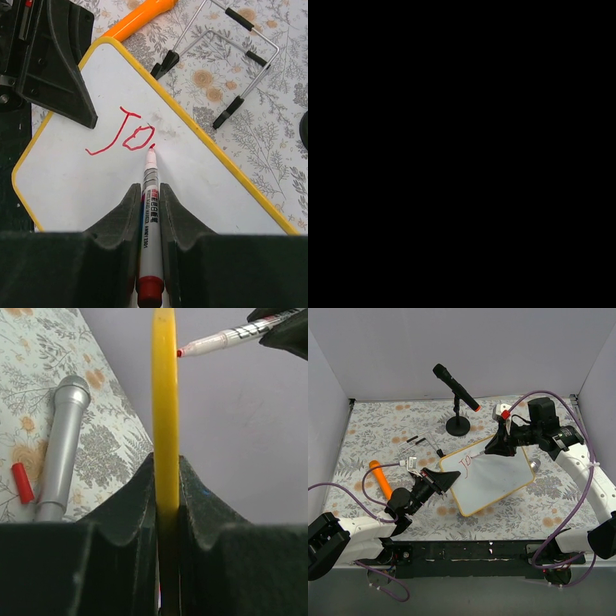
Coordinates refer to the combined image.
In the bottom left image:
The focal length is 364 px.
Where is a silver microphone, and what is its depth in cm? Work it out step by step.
Location: (64, 443)
Opposite edges: (47, 447), (76, 452)
Size in the image = sqrt((76 - 47)^2 + (452 - 447)^2) = 29 px
Physical size: about 3.3 cm
Distance from the camera = focal length * physical size / size in the image = 364 * 3.3 / 29 = 41.4 cm
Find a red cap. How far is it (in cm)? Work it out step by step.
Location: (22, 484)
Opposite edges: (15, 464), (29, 502)
Size in the image = sqrt((29 - 15)^2 + (502 - 464)^2) = 40 px
Physical size: about 4.2 cm
Distance from the camera = focal length * physical size / size in the image = 364 * 4.2 / 40 = 38.2 cm
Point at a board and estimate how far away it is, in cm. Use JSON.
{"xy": [166, 360], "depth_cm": 8.7}
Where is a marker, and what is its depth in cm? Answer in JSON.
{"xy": [231, 339], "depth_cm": 20.0}
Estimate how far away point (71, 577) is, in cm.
3.6
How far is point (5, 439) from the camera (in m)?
0.379
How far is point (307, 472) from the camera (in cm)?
71.5
